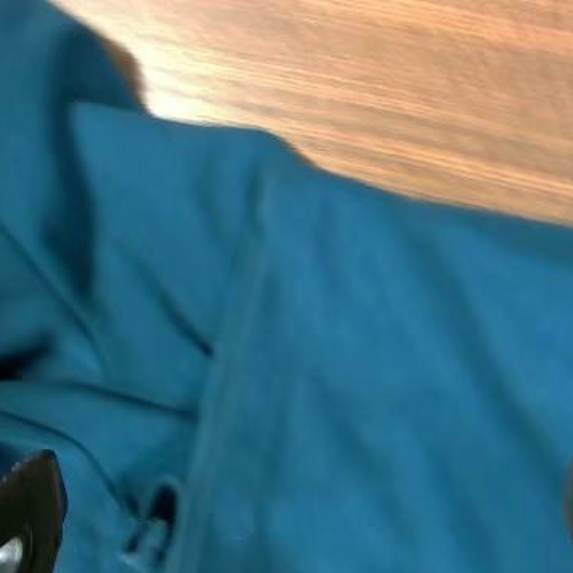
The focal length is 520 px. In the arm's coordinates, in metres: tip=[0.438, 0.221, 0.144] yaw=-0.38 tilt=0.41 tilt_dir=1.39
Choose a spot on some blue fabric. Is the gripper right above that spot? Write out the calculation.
Blue fabric: pixel (304, 347)
Where the gripper would land: (352, 365)
Error right in the picture ≈ -0.020 m
Error up in the picture ≈ 0.007 m
Picture right, in the arm's axes = (cos(yaw), sin(yaw)) = (cos(-0.38), sin(-0.38)) = (0.929, -0.371)
Picture up, in the arm's axes = (-sin(yaw), cos(yaw)) = (0.371, 0.929)
Move = error right * picture right + error up * picture up = -0.020 * (0.929, -0.371) + 0.007 * (0.371, 0.929) = (-0.016, 0.014) m
Target = tip + move = (0.438, 0.221) + (-0.016, 0.014) = (0.422, 0.235) m
Distance to move = sqrt((-0.016)^2 + 0.014^2) = 0.021 m
Lined up (within 0.02 m)? 0.021 >= 0.02, so no
